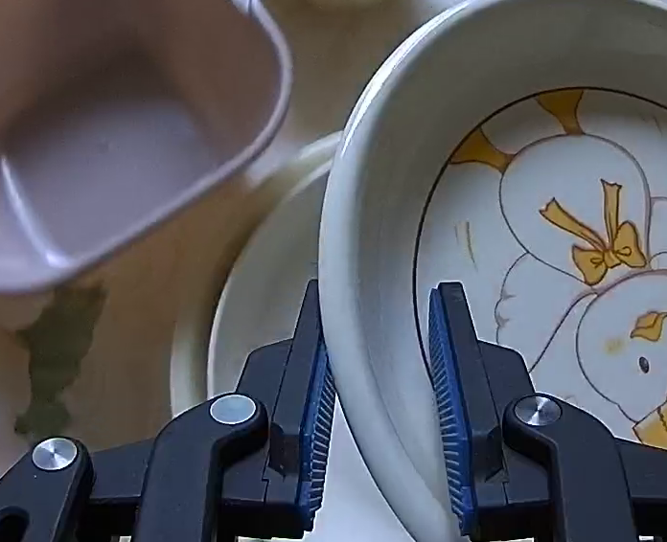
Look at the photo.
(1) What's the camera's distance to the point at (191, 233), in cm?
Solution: approx. 24.6cm
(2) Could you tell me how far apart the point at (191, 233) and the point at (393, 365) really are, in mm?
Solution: approx. 145mm
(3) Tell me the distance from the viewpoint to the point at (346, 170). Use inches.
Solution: approx. 4.4in
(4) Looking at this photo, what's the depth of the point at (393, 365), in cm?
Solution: approx. 12.6cm
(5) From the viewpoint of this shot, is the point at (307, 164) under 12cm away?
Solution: no
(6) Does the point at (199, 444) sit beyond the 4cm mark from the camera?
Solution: yes
